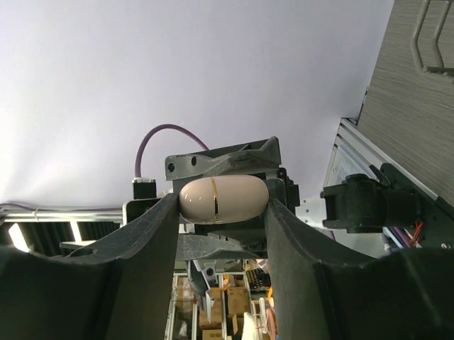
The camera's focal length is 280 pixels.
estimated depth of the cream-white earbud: 13 cm.
